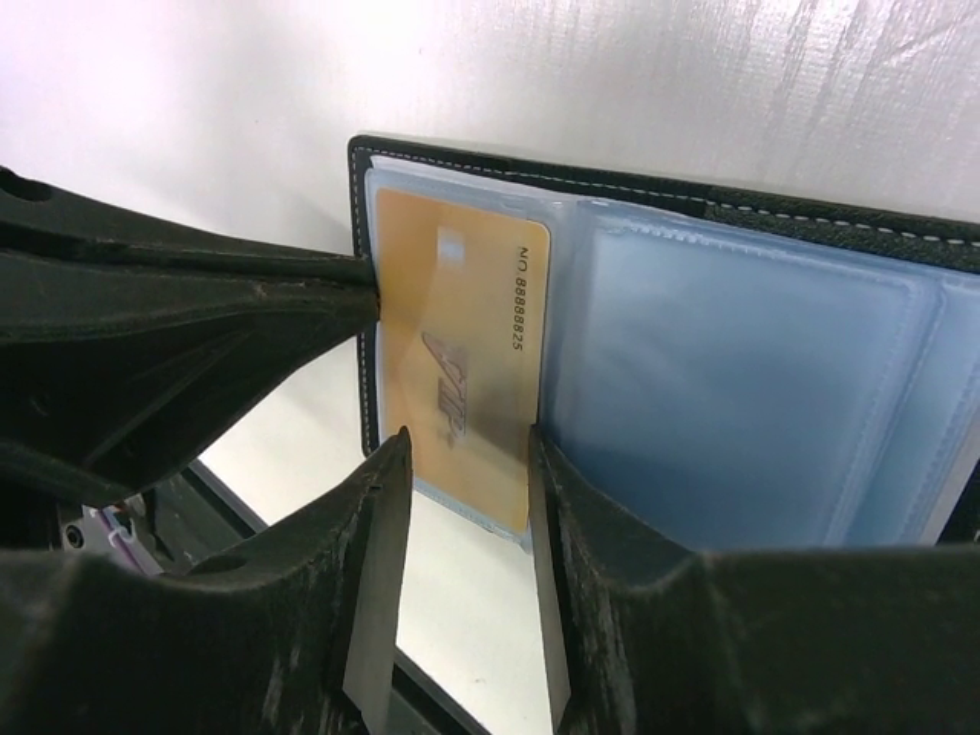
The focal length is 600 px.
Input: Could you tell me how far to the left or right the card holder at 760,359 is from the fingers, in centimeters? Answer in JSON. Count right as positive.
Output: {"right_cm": 5.5}
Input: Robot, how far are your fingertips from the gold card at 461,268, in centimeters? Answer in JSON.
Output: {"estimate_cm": 4.4}
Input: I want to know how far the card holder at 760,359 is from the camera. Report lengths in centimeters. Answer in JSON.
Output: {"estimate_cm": 11.0}
